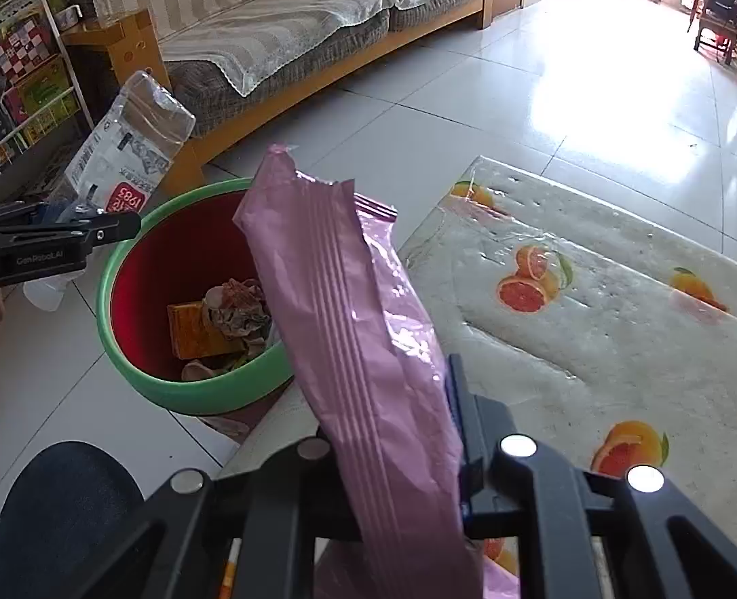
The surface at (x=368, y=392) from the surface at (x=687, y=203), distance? 134 centimeters
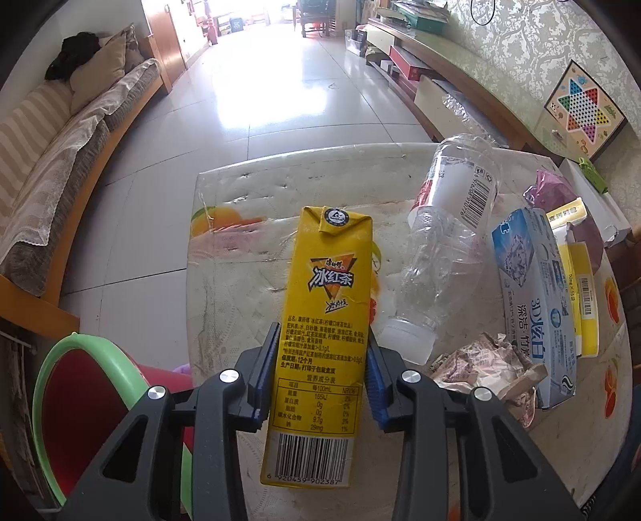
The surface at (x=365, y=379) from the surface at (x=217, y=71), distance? 226 centimeters
